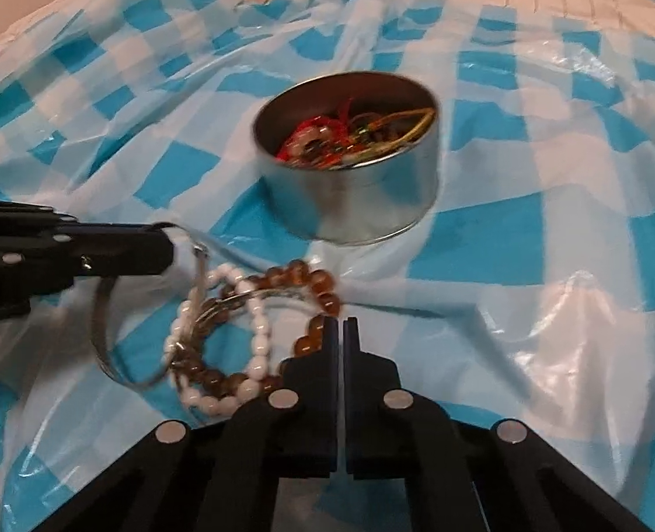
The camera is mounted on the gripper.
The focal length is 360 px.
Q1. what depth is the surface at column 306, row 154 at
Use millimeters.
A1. 178mm

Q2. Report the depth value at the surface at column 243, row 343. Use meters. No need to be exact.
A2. 0.15m

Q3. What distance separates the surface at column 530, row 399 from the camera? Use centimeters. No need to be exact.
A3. 11cm

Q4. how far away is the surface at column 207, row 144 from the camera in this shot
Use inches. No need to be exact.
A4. 10in

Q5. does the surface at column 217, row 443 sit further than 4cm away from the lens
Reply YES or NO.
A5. YES

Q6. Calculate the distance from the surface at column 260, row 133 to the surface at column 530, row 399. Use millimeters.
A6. 176mm

